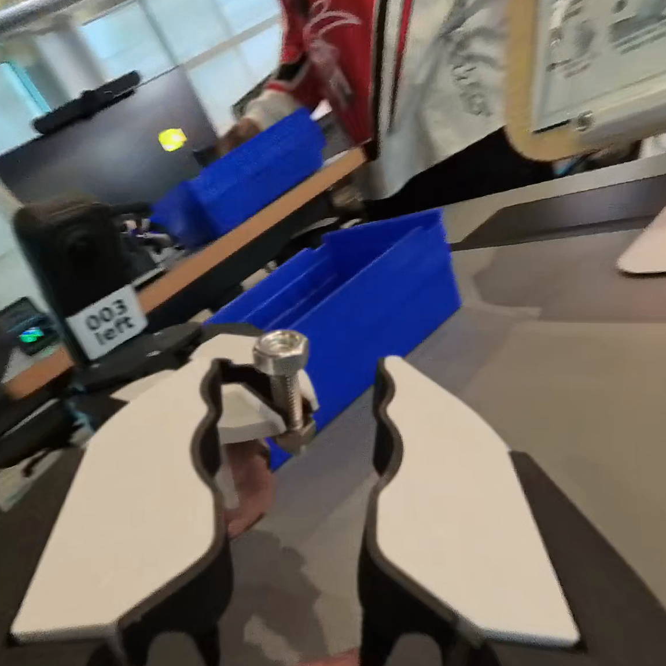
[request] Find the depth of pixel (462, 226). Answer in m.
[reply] 0.735 m
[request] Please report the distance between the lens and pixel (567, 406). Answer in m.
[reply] 0.313 m
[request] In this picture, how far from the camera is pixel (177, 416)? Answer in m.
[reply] 0.096 m
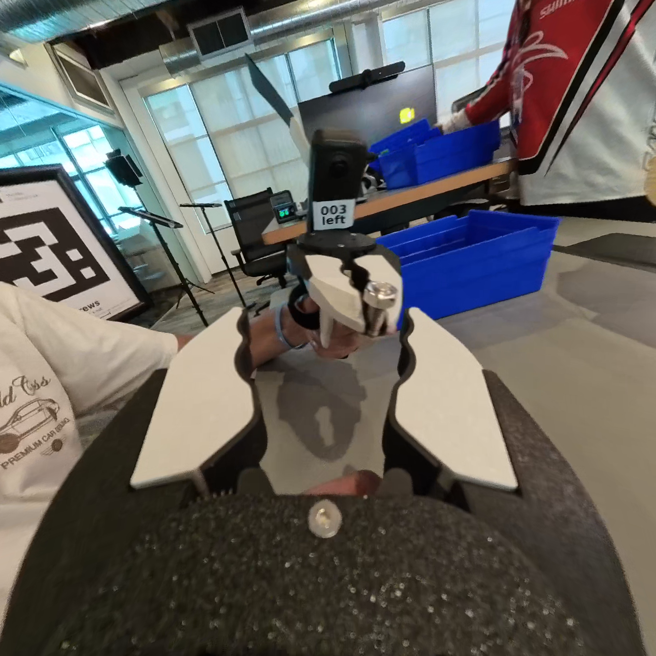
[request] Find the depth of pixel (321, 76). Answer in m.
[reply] 4.124 m
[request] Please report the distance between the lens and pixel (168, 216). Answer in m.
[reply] 4.350 m
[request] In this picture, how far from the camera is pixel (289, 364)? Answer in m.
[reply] 0.425 m
